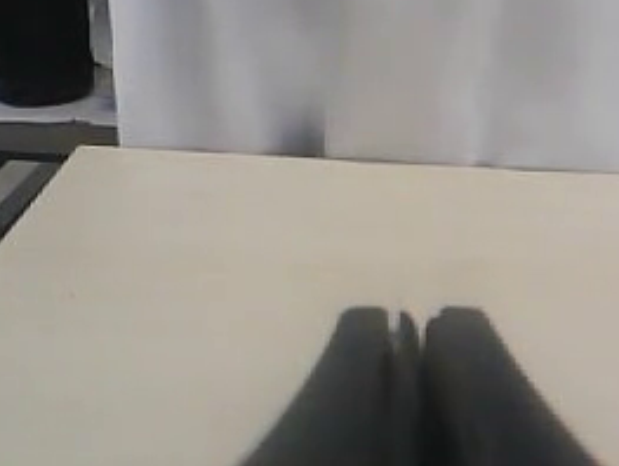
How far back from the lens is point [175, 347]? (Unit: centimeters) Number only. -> 51.8
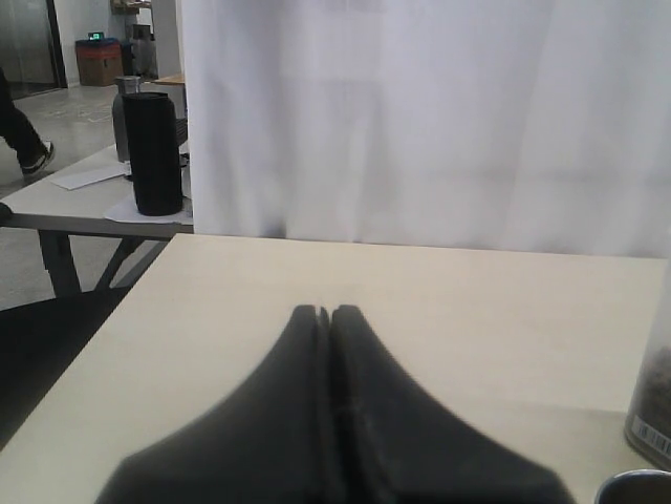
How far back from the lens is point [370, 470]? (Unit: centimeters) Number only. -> 5.6
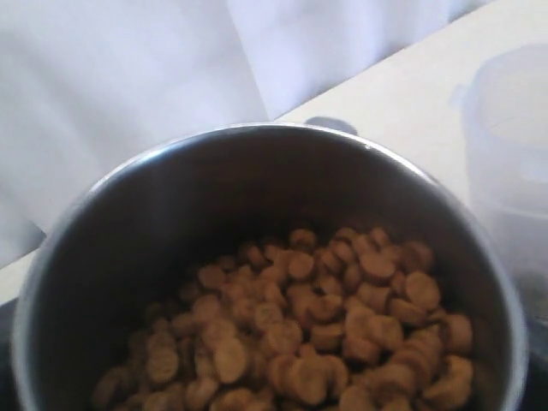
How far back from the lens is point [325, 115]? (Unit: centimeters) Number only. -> 50.2
